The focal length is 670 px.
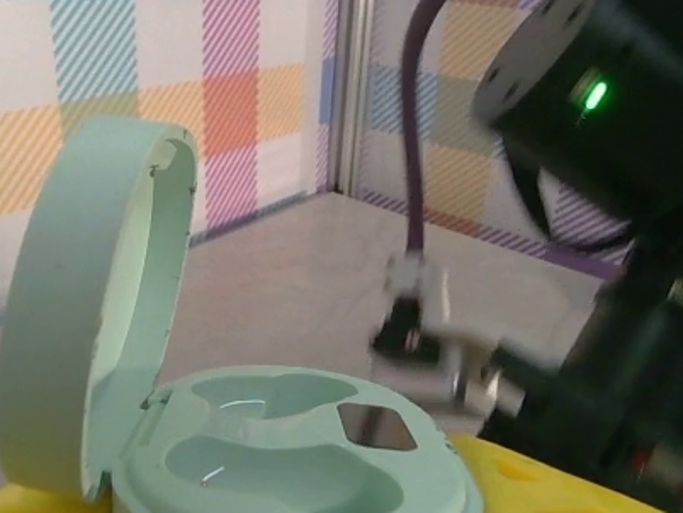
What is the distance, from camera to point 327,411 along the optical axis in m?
0.09

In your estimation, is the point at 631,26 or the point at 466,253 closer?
the point at 631,26

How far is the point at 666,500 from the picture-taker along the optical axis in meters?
0.18

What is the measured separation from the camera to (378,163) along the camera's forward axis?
0.93m

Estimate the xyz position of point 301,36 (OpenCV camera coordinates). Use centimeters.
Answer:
(-5.0, -27.2, 81.3)

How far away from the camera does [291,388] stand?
97 mm

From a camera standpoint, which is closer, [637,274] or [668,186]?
[668,186]

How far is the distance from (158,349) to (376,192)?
0.86 m

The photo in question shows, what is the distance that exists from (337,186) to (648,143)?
0.77 m

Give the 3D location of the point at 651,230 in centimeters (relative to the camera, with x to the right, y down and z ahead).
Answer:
(10.0, -0.9, 22.4)

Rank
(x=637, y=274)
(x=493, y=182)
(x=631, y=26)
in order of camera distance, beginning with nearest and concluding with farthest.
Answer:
(x=631, y=26) < (x=637, y=274) < (x=493, y=182)

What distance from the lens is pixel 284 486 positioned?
0.07m

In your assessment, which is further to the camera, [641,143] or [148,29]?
[148,29]

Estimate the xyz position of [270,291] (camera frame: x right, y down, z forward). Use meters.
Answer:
(-0.067, 0.033, 0.629)

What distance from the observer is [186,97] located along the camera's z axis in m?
0.68

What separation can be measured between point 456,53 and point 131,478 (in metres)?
0.82

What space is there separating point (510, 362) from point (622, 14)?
103 mm

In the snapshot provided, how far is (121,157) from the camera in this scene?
0.199 feet

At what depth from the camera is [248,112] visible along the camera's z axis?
2.529 ft

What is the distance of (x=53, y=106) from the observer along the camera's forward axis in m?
0.56

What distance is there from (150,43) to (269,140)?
0.23 m

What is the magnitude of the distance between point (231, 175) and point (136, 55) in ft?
0.66

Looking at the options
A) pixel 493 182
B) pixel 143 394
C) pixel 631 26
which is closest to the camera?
pixel 143 394
